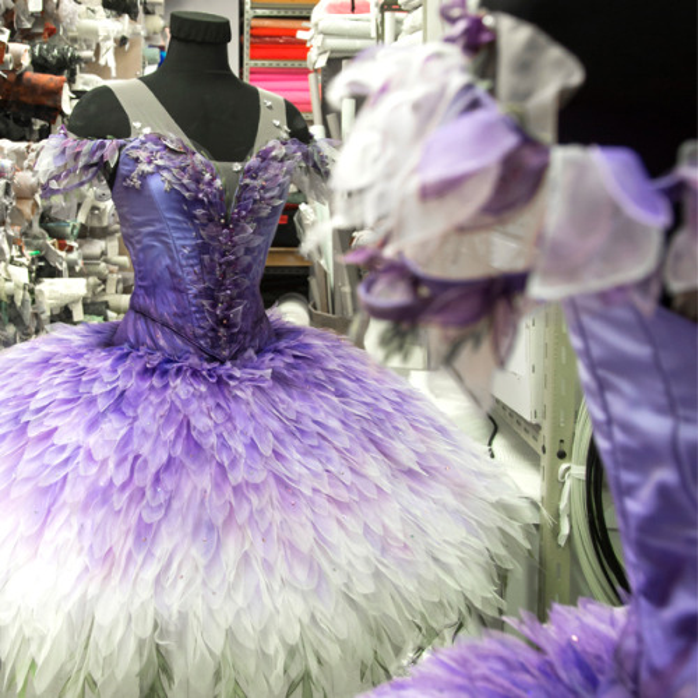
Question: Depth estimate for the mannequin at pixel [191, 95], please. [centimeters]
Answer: 204.8cm

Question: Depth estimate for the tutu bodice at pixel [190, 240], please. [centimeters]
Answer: 195.7cm

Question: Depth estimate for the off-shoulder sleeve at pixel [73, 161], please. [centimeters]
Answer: 196.6cm

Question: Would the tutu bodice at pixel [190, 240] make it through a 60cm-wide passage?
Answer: Yes

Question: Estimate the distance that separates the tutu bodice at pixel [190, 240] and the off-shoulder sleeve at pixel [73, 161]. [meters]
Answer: 0.228m

